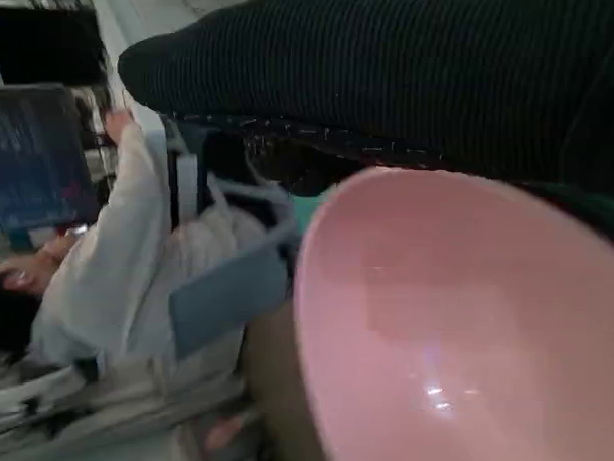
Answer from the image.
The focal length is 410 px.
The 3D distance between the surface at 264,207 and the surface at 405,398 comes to 97.4 cm.
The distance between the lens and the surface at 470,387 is 19.6 cm.
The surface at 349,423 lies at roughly 20.4 cm from the camera.
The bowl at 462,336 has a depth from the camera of 19.4 cm.
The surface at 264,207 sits 115.5 cm from the camera.
